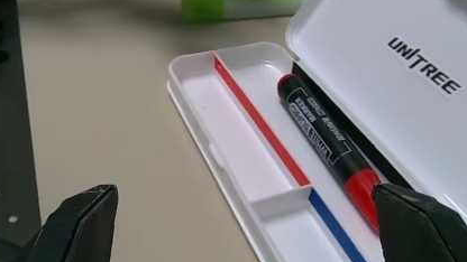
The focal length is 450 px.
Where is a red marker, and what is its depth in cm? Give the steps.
Pixel: (331, 148)
Opposite edges: (323, 161), (350, 142)
Apparent size = sqrt((350 - 323)^2 + (161 - 142)^2) = 33 px
Real size: about 1.8 cm
Distance from the camera = focal length * real size / apparent size = 450 * 1.8 / 33 = 24.5 cm
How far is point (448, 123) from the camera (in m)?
0.221
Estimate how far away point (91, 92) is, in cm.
29.1
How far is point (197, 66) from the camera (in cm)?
30.5
